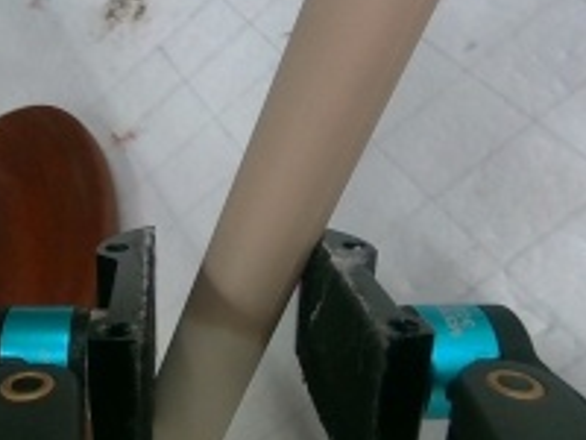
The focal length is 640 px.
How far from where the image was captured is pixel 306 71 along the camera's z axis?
0.08 m

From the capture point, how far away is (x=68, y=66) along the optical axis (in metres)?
0.21

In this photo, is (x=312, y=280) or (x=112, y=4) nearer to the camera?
(x=312, y=280)

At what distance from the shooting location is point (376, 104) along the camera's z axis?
0.281 ft

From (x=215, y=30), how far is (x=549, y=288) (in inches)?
4.55

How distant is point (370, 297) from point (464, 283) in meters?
0.05

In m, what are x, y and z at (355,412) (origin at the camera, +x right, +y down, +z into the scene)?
(0.007, 0.023, 0.078)

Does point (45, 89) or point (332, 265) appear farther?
point (45, 89)

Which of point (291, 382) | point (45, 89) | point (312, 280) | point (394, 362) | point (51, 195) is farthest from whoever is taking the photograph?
point (45, 89)

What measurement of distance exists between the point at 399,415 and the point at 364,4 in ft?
0.16

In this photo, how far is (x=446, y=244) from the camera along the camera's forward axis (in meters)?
0.13

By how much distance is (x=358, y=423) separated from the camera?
0.08 m

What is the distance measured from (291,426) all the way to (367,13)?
80mm

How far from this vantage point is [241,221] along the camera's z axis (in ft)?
0.28

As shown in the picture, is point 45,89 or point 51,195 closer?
point 51,195

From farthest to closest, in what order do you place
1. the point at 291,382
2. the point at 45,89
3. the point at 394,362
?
1. the point at 45,89
2. the point at 291,382
3. the point at 394,362

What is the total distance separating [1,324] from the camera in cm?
7.4

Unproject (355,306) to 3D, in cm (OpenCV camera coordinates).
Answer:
(0.7, 1.0, 7.8)

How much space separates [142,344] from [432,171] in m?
0.09

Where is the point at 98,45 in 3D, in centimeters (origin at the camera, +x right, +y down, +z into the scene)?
(-6.5, -5.9, 20.9)

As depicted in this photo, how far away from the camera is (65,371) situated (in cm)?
6.4

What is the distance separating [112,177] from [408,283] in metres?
0.08

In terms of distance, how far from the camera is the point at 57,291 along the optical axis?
6.04 inches
